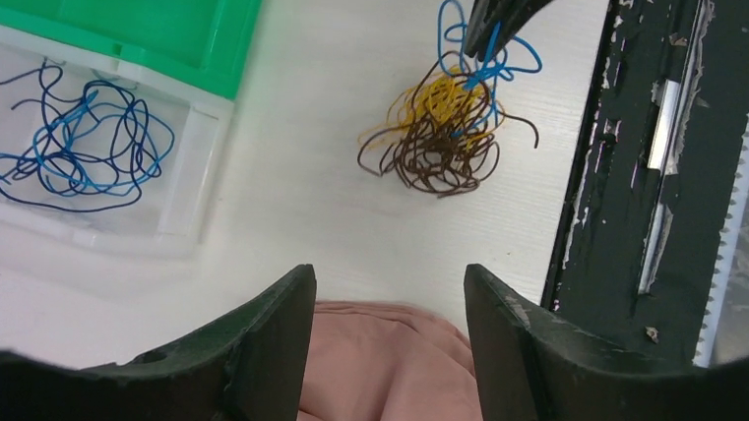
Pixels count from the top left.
Input: If one arm comes in from the left edge of the photo and another from the right, which arm is farther from the green plastic bin at (174, 26), left or right?
Output: right
Input: After a pan to centre the green plastic bin at (174, 26) that stops halfway, on which side of centre does the green plastic bin at (174, 26) remain, left or right?
Output: left
